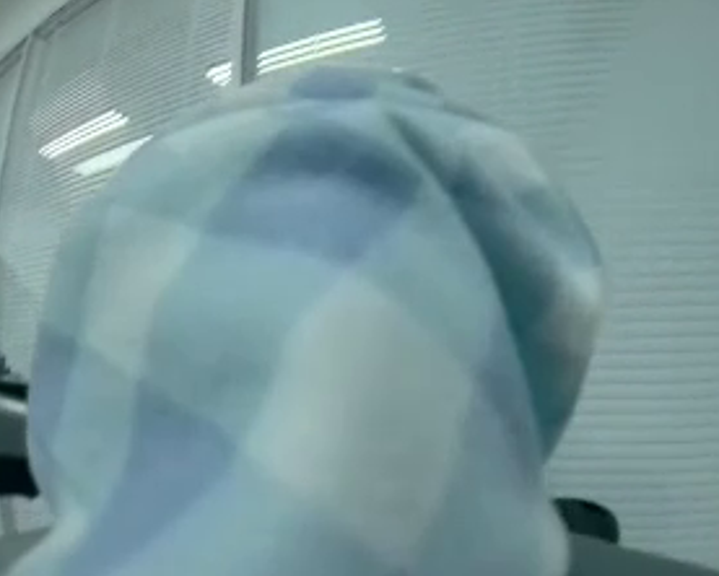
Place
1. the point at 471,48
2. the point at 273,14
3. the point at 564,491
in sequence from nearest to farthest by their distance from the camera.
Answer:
the point at 564,491 < the point at 471,48 < the point at 273,14

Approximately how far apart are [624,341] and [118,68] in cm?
136.6

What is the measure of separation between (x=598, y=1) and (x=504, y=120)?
0.328 meters

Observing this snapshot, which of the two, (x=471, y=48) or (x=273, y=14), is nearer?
(x=471, y=48)

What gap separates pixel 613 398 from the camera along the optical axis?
0.548 m

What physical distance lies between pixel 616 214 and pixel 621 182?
53 mm

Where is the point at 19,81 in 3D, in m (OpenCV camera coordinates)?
(-1.296, -0.847, 1.085)

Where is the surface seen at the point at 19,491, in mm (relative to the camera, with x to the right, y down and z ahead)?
(-217, 135, 177)

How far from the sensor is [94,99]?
947 mm

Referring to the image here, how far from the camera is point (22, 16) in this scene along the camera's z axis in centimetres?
115.9

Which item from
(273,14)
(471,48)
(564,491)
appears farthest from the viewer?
(273,14)

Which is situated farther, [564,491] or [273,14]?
[273,14]

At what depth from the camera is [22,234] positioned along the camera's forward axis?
994mm

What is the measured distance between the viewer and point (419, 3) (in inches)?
27.00

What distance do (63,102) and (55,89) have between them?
11.5cm

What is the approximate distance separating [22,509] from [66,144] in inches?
48.41

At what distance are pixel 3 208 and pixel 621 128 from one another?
1773 millimetres

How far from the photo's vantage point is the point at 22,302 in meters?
0.960

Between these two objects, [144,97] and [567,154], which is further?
[144,97]

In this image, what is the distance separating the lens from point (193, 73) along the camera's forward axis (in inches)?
32.71

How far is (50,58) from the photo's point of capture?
1.076m

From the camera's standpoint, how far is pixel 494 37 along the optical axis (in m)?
0.646

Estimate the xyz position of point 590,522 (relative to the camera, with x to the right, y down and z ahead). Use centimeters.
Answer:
(22.4, 21.4, 31.8)
